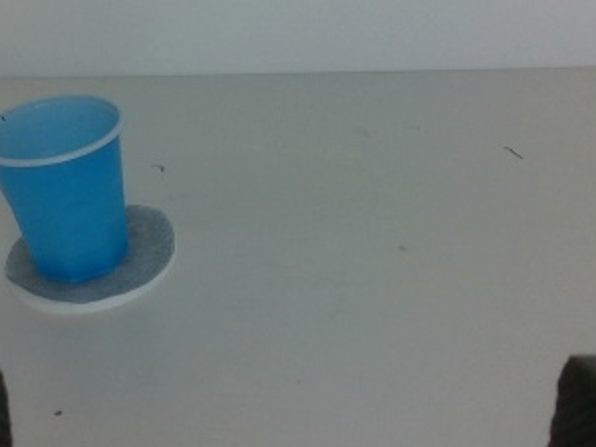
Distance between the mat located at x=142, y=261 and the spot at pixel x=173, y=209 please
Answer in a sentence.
distance from the mat located at x=142, y=261 to the spot at pixel x=173, y=209 is roughly 55 mm
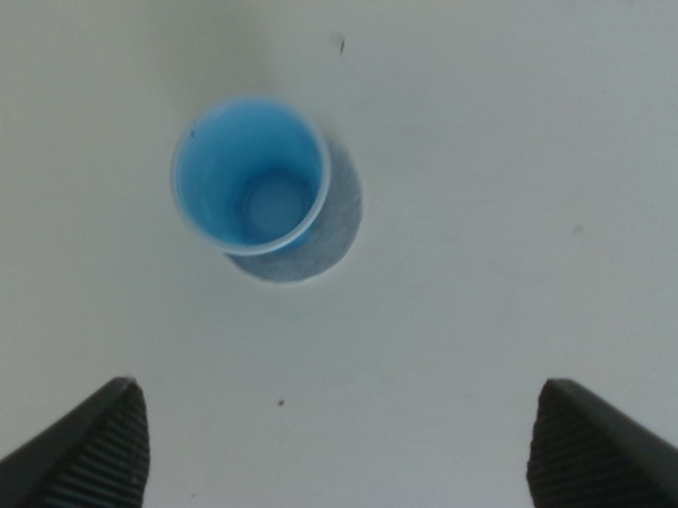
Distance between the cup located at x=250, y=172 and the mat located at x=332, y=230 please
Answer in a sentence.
distance from the cup located at x=250, y=172 to the mat located at x=332, y=230 is roughly 57 mm
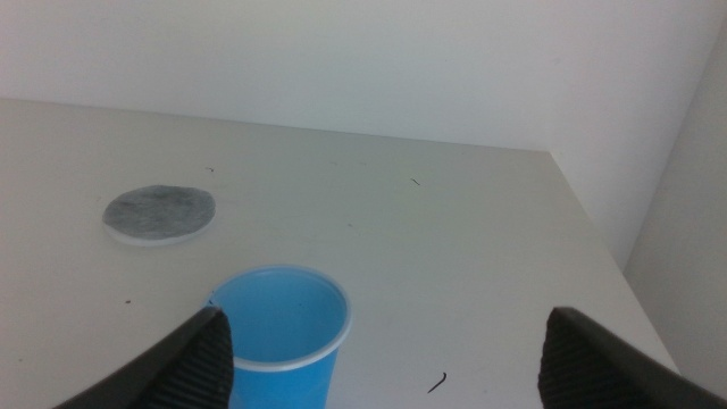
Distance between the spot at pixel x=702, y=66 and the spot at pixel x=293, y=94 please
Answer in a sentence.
distance from the spot at pixel x=702, y=66 to the spot at pixel x=293, y=94 is roughly 469 mm
